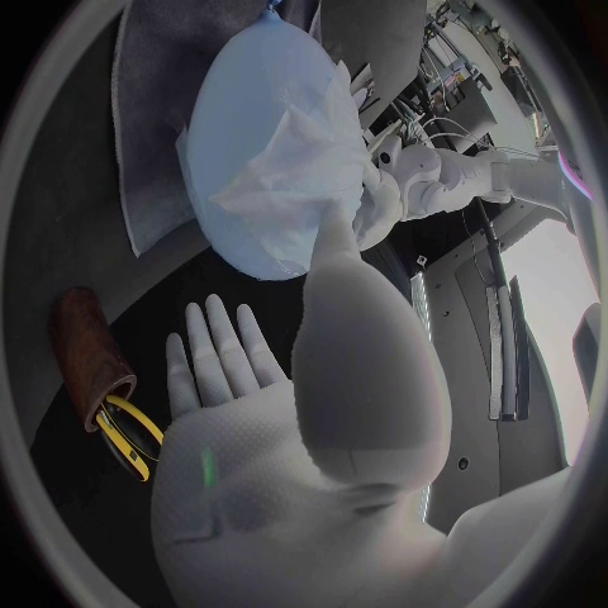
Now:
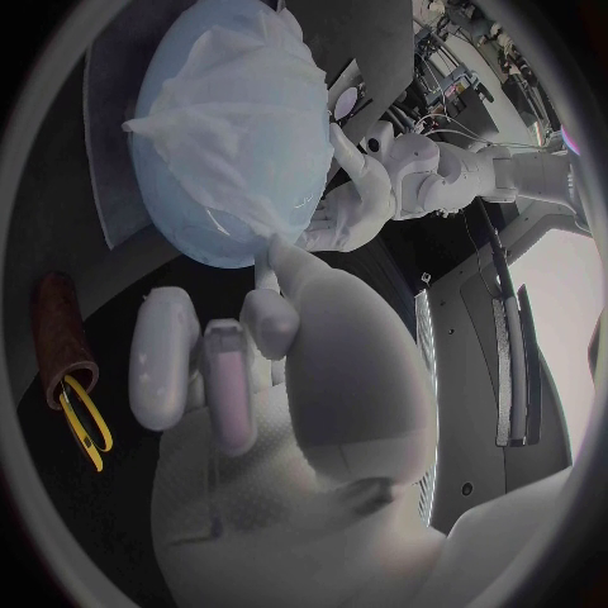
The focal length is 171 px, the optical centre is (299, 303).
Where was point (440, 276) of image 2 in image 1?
[435, 259]
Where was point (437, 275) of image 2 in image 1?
[433, 258]
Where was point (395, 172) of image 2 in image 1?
[404, 182]
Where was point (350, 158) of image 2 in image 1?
[370, 176]
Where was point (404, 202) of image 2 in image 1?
[410, 205]
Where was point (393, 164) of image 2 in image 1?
[401, 174]
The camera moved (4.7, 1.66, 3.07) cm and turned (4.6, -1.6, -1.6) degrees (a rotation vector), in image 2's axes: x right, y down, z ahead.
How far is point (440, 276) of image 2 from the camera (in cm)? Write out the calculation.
Match in image 1: (435, 259)
Lens distortion: too large to triangulate
Depth by eye ~ 220.9 cm
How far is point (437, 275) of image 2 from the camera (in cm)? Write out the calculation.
Match in image 1: (433, 258)
Lens distortion: too large to triangulate
Depth by eye ~ 222.6 cm
